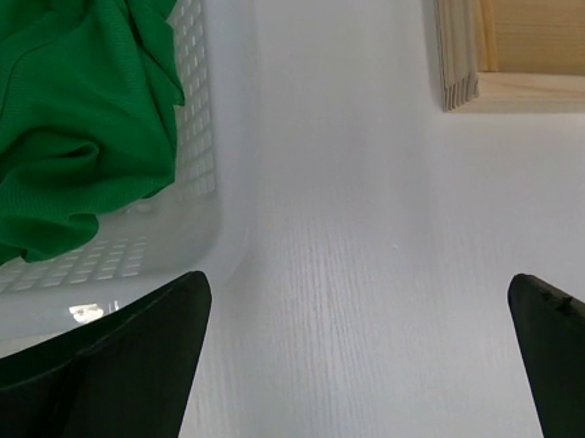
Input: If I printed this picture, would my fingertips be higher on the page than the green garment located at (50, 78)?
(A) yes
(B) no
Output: (B)
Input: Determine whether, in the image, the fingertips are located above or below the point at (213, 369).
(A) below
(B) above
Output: (B)
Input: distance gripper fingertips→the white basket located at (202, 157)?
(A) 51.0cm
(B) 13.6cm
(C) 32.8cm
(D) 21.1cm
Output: (B)
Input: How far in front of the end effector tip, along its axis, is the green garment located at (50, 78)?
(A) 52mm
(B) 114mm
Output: (B)
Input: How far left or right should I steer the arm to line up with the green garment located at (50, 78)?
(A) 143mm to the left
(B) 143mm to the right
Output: (A)
